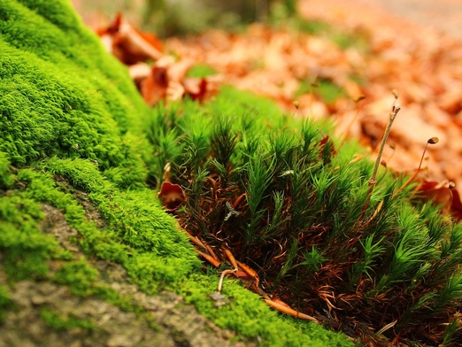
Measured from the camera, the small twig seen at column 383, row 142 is 0.285 meters away.
